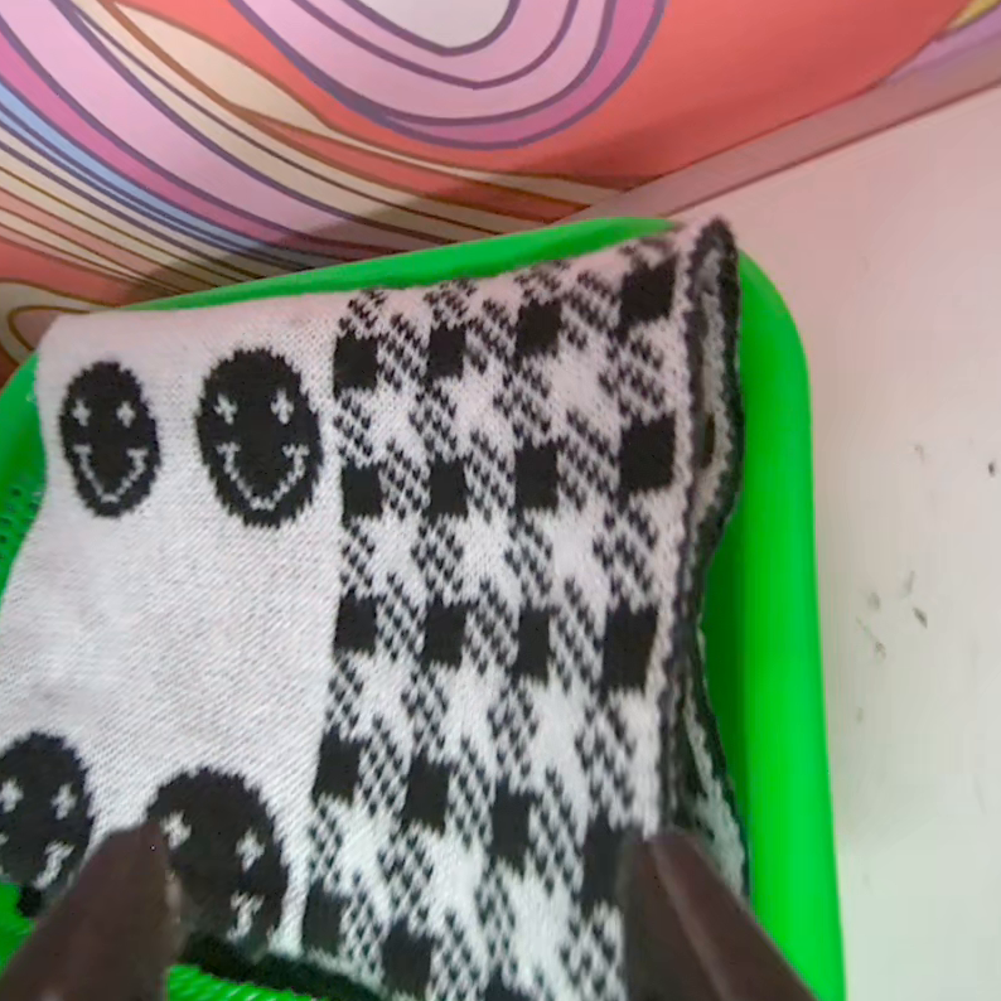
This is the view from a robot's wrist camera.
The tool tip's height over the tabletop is 24.4 cm.
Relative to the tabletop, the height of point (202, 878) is 9.4 cm.
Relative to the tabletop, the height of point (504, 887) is 10.5 cm.
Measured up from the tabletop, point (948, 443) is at 0.0 cm.
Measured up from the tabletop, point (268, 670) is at 9.6 cm.
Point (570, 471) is 12.3 cm above the tabletop.
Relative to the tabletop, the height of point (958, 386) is 0.0 cm.
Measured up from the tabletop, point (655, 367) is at 13.1 cm.
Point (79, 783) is 10.1 cm above the tabletop.
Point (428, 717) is 10.0 cm above the tabletop.
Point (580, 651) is 11.8 cm above the tabletop.
